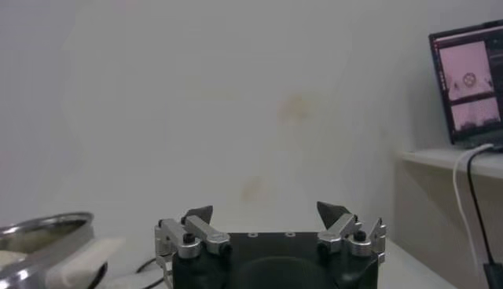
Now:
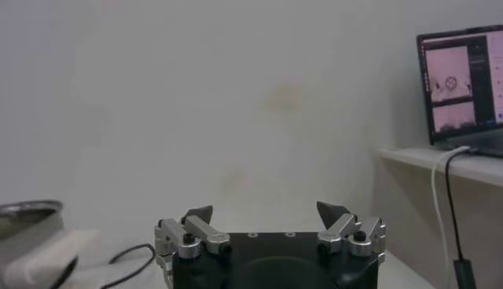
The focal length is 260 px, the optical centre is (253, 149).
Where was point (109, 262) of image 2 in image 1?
[136, 272]
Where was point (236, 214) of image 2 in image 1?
[256, 222]
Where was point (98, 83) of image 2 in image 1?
[121, 102]
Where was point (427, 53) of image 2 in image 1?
[442, 51]
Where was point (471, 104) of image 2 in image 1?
[493, 100]
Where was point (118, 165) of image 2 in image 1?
[141, 178]
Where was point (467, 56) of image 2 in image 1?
[485, 51]
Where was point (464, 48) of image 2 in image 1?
[481, 43]
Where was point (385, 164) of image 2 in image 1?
[405, 166]
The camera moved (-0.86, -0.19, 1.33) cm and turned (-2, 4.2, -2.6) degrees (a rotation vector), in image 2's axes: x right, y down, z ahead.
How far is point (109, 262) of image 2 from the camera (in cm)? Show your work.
In image 1: (136, 272)
Lens distortion: small
Corrected for the turn = (136, 272) rotated by (2, -4.2, 2.6) degrees = (109, 259)
Shift in y = 259 - 262 = -3 px, too small to triangulate
Depth by eye: about 61.4 cm
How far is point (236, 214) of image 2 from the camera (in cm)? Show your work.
In image 1: (256, 222)
Lens distortion: small
Corrected for the turn = (256, 222) rotated by (2, -4.2, 2.6) degrees = (234, 212)
Shift in x = 234 - 236 = -2 px, too small to triangulate
Depth by eye: about 64.9 cm
